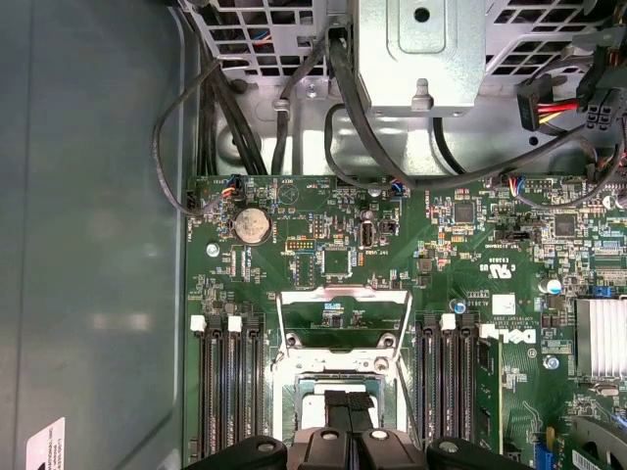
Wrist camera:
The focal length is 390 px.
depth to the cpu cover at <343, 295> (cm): 22.4
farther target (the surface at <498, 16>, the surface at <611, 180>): surface at <611, 180>
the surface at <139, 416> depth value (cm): 17.7
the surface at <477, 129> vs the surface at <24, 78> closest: surface at <24, 78>
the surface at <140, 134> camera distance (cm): 17.8
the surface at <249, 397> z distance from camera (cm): 22.2
